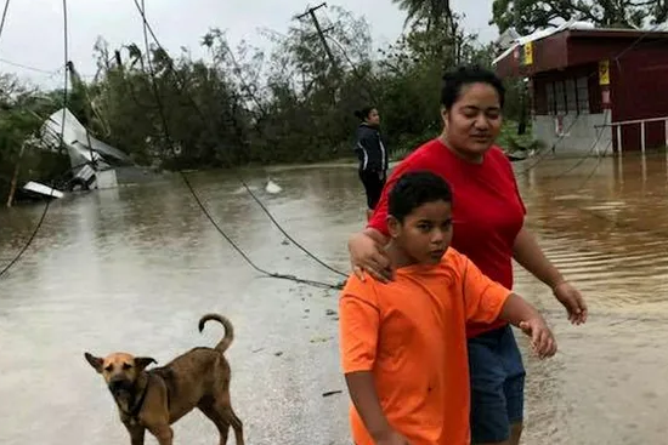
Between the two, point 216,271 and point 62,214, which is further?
point 62,214

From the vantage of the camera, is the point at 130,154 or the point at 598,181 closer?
the point at 598,181

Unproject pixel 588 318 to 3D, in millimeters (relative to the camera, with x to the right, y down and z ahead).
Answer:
(1868, 703, 6432)

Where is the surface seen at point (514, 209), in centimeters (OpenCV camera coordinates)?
(58, -4, 283)

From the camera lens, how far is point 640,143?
24.3 metres

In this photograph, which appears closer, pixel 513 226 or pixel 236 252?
pixel 513 226

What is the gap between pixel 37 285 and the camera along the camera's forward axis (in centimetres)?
1059

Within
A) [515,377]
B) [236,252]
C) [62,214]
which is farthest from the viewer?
[62,214]

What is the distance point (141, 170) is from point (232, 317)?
26807mm

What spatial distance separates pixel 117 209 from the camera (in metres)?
20.6

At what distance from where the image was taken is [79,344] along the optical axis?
736 centimetres

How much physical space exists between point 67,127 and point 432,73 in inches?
521

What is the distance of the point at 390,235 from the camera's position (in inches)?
100

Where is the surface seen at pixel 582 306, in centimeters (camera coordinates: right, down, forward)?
(83, 28, 291)

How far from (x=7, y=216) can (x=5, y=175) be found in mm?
3652

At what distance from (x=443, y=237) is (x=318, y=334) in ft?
14.8

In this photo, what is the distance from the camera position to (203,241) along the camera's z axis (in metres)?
13.2

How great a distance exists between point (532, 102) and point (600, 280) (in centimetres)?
2385

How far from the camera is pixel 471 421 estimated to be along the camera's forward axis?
262 cm

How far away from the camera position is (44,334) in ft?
26.0

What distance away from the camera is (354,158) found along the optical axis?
111 ft

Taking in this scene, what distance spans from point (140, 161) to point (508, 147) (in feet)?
49.1

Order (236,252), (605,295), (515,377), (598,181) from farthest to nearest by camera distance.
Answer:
1. (598,181)
2. (236,252)
3. (605,295)
4. (515,377)
